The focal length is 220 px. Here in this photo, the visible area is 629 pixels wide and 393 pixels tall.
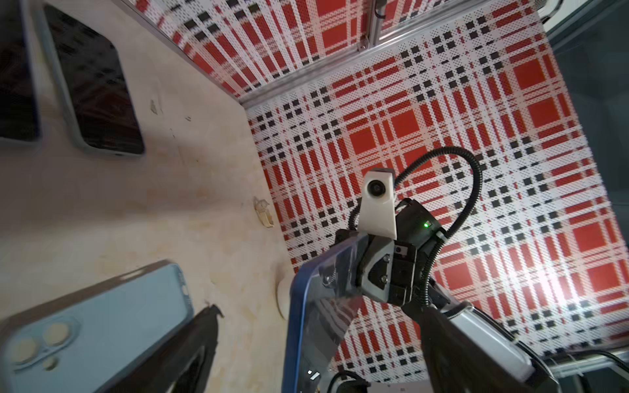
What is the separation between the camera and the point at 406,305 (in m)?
0.324

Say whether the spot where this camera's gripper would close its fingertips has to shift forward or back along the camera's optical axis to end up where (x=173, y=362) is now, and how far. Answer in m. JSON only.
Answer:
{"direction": "back", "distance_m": 0.027}

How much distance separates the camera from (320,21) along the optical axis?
0.564m

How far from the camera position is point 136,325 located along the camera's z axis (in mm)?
220

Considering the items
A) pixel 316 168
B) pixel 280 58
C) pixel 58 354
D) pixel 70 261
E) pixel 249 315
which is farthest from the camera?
pixel 316 168

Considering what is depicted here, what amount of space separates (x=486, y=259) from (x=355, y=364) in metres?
0.525

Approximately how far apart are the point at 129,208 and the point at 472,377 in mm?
320

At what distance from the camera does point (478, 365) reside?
2.51 inches

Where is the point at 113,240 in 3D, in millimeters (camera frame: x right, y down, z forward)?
(-209, 44, 224)

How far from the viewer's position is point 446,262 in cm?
69.6

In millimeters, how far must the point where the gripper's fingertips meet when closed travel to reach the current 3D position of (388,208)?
193

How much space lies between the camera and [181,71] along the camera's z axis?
0.432m

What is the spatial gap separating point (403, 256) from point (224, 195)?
350 mm

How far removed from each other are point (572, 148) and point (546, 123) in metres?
0.100

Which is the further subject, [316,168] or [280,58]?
[316,168]

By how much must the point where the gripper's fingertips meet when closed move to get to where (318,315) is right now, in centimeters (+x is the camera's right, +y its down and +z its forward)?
(0.0, 0.8, 2.2)

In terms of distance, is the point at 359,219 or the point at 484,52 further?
the point at 484,52

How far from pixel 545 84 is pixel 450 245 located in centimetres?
52.6

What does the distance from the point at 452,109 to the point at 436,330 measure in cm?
76.7

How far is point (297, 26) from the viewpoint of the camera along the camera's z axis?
55.7 centimetres

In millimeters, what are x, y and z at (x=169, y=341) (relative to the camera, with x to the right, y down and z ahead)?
(-49, 45, 72)

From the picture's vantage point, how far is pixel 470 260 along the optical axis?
2.253 ft

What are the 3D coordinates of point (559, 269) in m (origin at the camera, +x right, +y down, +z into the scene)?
(0.711, 0.208, 0.655)

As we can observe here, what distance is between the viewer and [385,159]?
28.11 inches

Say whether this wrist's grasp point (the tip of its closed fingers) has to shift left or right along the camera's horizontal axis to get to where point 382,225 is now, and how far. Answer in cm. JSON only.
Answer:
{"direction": "right", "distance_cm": 7.8}

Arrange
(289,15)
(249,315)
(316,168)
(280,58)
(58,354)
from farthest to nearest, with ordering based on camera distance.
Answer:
(316,168), (280,58), (289,15), (249,315), (58,354)

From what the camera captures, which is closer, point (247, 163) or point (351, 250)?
point (351, 250)
